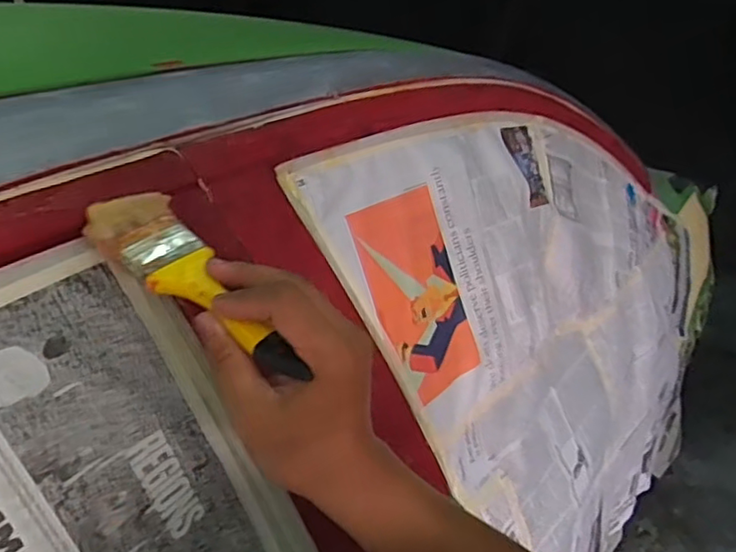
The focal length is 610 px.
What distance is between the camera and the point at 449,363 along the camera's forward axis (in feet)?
2.123

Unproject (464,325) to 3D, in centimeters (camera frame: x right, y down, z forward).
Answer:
(10.9, 5.6, 67.5)

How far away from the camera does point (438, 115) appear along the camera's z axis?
2.295ft

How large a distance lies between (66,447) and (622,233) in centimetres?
105.6

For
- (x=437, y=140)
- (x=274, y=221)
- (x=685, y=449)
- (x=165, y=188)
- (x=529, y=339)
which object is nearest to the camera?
(x=165, y=188)

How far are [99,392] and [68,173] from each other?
13.8 cm

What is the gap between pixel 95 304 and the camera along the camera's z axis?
39.1 centimetres

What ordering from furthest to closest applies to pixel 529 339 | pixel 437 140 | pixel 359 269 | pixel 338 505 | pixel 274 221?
pixel 529 339 > pixel 437 140 > pixel 359 269 > pixel 274 221 > pixel 338 505

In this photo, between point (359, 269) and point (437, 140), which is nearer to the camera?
point (359, 269)

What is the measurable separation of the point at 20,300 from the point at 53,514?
124mm

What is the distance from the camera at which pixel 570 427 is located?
2.814 ft

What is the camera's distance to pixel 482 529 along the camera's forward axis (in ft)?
1.283

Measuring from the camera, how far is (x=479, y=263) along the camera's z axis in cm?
69.4

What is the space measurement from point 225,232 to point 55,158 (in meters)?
0.118

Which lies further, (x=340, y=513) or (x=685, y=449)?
(x=685, y=449)

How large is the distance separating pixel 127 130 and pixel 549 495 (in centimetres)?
66.1

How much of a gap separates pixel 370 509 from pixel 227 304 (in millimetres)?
143

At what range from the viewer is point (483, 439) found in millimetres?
698

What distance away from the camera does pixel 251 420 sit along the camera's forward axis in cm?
33.4

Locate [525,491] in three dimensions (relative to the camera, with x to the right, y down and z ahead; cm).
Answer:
(19.6, 26.8, 74.2)

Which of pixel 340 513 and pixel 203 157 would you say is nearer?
pixel 340 513

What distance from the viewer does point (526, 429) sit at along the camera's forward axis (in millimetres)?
764

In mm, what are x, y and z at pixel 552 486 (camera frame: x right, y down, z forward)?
(245, 280, 792)
